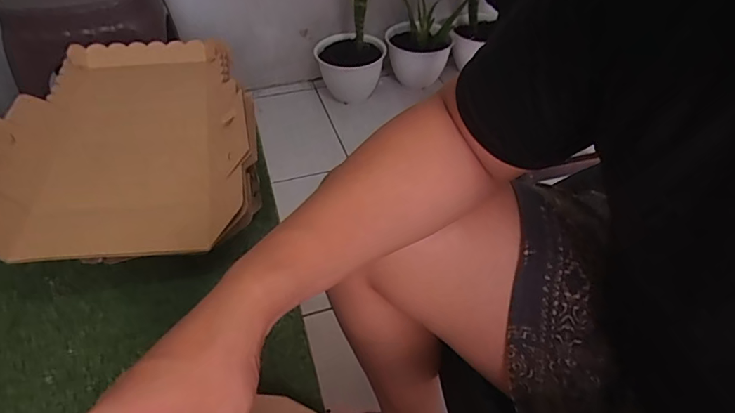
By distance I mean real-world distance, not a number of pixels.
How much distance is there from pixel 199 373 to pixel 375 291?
0.258 meters

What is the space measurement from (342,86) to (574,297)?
1061mm

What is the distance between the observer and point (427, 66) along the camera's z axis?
144.1 centimetres

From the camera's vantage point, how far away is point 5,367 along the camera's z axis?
43.5 centimetres

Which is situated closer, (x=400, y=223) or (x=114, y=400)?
(x=114, y=400)

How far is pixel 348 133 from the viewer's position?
4.873 feet

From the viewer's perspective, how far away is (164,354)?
0.862 feet

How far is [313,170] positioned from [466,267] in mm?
841

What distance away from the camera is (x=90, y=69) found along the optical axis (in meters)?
0.696

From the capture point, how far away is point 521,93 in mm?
382

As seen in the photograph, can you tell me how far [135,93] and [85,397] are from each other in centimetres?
40.5

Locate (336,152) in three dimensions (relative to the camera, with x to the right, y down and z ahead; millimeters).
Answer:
(-80, -141, 1248)

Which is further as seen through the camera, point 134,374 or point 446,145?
point 446,145

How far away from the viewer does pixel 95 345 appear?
0.443 metres

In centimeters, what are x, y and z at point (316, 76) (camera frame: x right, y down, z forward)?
(-16.7, -42.5, 156.2)

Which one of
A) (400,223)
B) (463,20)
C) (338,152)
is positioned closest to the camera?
(400,223)

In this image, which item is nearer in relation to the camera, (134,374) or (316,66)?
(134,374)

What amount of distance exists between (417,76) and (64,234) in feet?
4.005

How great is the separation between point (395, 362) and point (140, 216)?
0.312 m

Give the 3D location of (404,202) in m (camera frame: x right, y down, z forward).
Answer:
(0.029, -0.003, 0.370)

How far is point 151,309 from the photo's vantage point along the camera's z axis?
0.475m

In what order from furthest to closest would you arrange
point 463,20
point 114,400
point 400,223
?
1. point 463,20
2. point 400,223
3. point 114,400

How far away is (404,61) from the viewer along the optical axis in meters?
1.427
